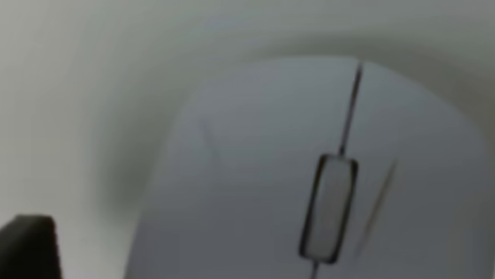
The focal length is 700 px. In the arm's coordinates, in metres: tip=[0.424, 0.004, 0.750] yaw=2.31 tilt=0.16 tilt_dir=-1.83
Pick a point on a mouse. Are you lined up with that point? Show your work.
Mouse: at (315, 230)
Going straight down, the gripper lands at: (299, 220)
Error right in the image: about 0.003 m
Error up in the image: about -0.003 m
Image right, in the arm's axes = (cos(yaw), sin(yaw)) = (cos(2.31), sin(2.31)) = (-0.674, 0.739)
Image up, in the arm's axes = (-sin(yaw), cos(yaw)) = (-0.739, -0.674)
Move = error right * image right + error up * image up = 0.003 * (-0.674, 0.739) + (-0.003) * (-0.739, -0.674) = (0.000, 0.004) m
Goal = tip + move = (0.424, 0.004) + (0.000, 0.004) = (0.424, 0.008) m
Distance to move = sqrt(0.000^2 + 0.004^2) = 0.004 m
Lined up (within 0.02 m)? 0.004 < 0.02, so yes
